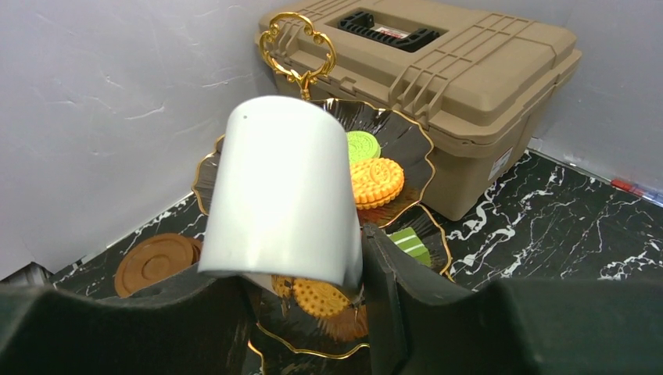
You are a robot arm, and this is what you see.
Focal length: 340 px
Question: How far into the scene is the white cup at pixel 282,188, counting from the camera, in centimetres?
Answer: 10.2cm

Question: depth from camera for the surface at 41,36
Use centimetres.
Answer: 41.3cm

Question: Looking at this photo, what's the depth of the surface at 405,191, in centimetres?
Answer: 21.5cm

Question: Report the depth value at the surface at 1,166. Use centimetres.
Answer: 44.7cm

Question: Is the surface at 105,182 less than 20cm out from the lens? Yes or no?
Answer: no

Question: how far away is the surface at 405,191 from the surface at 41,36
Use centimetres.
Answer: 48.8cm

